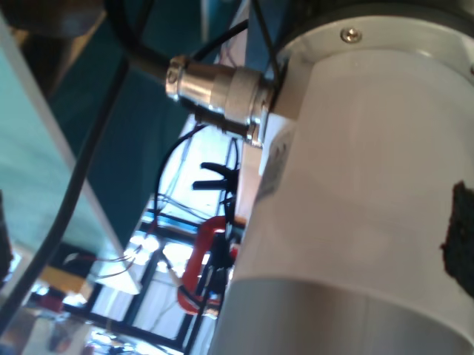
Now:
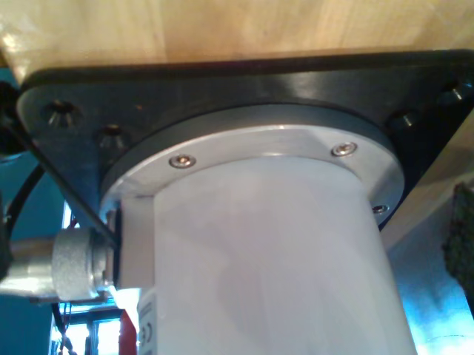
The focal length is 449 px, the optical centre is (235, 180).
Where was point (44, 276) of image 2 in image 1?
[220, 93]
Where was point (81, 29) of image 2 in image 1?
out of view
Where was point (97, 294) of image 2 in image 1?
[249, 123]
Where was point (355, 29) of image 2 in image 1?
out of view
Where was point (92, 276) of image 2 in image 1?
[252, 106]
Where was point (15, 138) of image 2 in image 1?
out of view
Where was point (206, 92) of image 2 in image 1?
out of view
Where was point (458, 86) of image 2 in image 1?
out of view
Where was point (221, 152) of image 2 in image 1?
[384, 37]
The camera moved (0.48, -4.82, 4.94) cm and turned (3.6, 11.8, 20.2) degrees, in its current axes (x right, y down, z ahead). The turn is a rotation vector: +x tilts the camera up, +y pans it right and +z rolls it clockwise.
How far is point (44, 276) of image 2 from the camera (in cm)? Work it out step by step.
Match in image 1: (220, 93)
Lens distortion: small
Corrected for the turn = (220, 93) rotated by (-3.6, -11.8, -20.2) degrees = (103, 146)
Shift in y = 146 - 276 = -130 px
Pixels from centre = 146 - 180 = -34 px
Depth = (focal length * move down - pixels from centre * move ahead) / shift = (449 * (-4.82) - (-34) * 4.94) / (-130) = (-2164.18 - (-167.96)) / (-130) = -1996.22 / (-130) = 15.4 cm
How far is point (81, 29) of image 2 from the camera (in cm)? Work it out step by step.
Match in image 1: out of view, so can't triangulate
Estimated depth ≈ 11.6 cm
